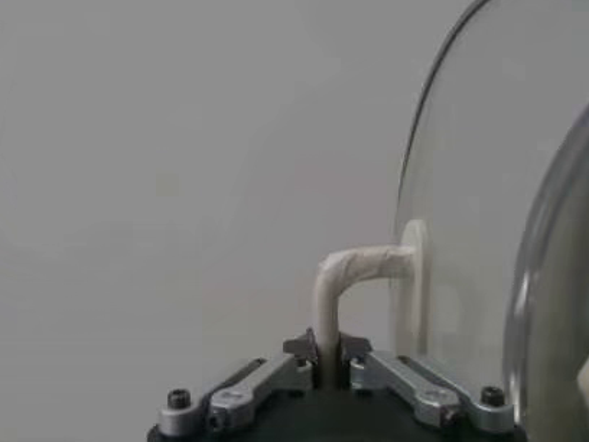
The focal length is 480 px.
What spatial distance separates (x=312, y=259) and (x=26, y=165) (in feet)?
1.144

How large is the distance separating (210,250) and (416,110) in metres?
0.295

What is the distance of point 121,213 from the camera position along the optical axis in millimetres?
545

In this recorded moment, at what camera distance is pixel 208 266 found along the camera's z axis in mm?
540

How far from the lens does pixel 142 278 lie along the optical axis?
1.747 ft

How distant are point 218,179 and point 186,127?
0.248 feet

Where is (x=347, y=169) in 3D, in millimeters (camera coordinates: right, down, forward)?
(62, -60, 564)

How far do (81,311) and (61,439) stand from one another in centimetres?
13.9

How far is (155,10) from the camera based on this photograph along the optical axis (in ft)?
1.981

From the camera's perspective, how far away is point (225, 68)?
23.29 inches

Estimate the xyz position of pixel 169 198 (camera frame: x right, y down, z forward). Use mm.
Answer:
(-145, -26, 553)

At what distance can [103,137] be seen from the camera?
0.560 meters

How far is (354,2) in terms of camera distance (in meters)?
0.611

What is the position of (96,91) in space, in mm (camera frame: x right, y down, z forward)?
(-237, -154, 571)

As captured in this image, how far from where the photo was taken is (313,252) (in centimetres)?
54.6

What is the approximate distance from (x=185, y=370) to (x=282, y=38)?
16.33 inches

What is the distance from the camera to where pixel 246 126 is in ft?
1.888

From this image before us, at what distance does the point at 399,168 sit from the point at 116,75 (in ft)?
1.175
